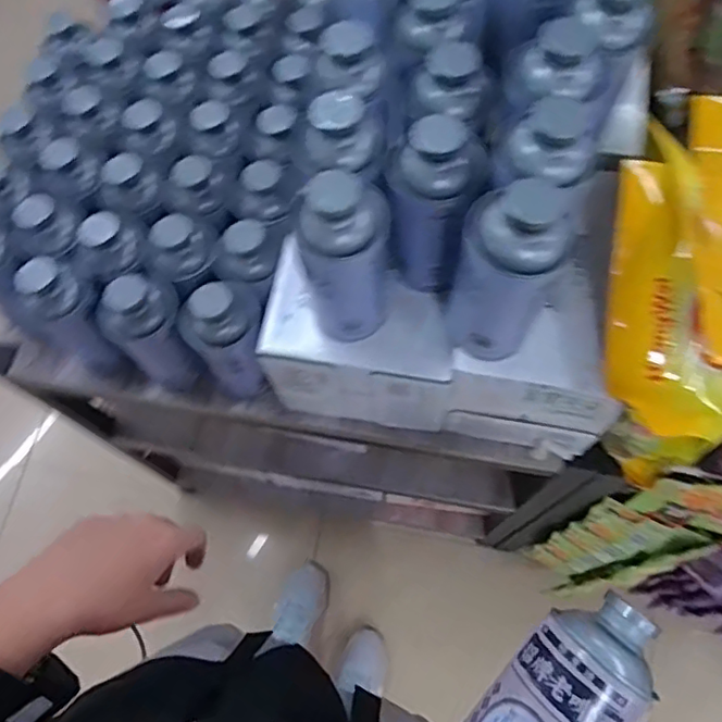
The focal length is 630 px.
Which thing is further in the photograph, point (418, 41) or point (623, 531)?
point (623, 531)

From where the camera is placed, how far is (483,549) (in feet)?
4.540

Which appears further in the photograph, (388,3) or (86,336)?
(86,336)

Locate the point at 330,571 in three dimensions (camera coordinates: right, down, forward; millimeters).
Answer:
(-75, 510, 1534)

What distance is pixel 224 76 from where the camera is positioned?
785 millimetres

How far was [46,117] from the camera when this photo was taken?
787 millimetres

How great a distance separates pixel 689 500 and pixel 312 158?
1.906 ft

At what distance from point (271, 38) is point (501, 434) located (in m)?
0.600

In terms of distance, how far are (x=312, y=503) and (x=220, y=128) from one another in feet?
3.117

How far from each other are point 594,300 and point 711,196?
147 millimetres

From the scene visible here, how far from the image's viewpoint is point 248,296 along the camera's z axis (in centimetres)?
67.0

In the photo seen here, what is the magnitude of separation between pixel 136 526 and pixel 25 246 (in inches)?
16.91

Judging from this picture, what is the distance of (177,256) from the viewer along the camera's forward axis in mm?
709

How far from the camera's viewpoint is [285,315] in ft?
2.165

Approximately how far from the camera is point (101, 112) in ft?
2.574

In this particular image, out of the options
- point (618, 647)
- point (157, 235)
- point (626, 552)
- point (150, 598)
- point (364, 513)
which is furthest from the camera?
point (364, 513)

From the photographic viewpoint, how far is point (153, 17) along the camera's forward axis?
863mm

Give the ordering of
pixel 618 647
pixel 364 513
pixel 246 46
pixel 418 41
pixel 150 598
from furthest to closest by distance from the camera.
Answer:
pixel 364 513
pixel 246 46
pixel 418 41
pixel 150 598
pixel 618 647

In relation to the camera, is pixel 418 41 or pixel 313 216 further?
pixel 418 41

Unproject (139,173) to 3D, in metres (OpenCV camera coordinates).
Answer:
(-0.260, -0.221, 0.744)

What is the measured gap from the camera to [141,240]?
72.2 centimetres

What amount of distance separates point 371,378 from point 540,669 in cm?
34.4

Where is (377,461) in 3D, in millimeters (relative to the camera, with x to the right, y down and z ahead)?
(30, 176, 1108)
